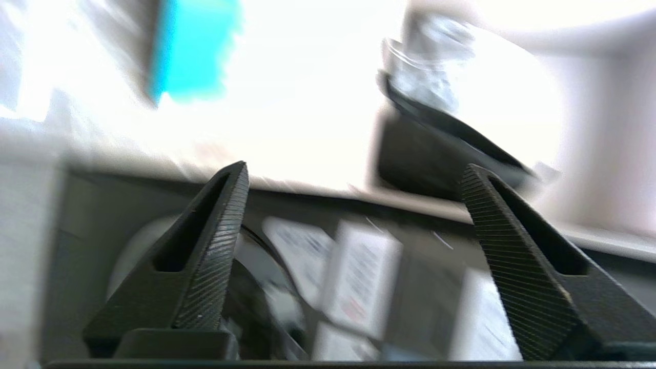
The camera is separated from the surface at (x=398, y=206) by 0.615 meters.
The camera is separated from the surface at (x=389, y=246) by 0.611 meters.
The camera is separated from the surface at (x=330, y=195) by 0.658 meters.
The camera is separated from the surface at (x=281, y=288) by 0.672 meters.
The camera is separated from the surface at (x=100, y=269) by 0.889 meters.
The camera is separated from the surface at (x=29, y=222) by 0.931 meters.
